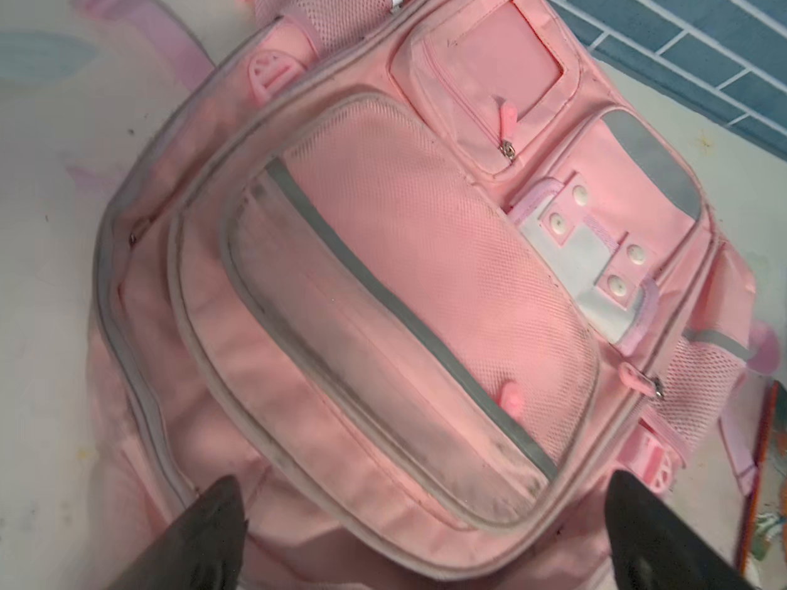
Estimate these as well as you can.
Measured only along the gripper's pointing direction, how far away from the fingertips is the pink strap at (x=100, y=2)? 24.3 cm
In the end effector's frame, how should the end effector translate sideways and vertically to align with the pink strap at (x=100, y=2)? left by 19.9 cm; up by 9.7 cm
